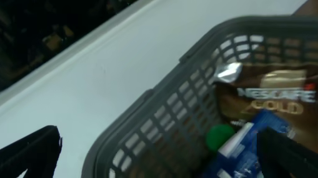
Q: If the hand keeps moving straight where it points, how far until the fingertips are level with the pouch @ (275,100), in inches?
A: approx. 9.2 in
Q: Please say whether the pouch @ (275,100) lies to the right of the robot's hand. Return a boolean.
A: true
